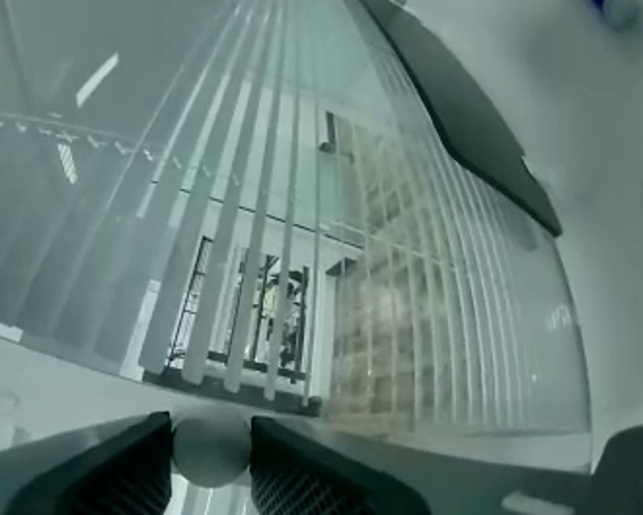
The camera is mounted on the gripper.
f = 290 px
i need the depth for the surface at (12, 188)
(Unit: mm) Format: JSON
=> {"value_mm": 121}
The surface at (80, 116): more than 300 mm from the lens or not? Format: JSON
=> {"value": false}
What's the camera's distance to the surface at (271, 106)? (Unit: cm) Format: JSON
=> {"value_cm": 27.8}
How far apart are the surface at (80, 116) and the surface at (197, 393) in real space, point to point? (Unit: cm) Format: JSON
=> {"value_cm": 23.1}
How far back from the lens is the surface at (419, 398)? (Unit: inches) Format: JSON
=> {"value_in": 7.6}
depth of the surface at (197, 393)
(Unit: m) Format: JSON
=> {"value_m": 0.129}
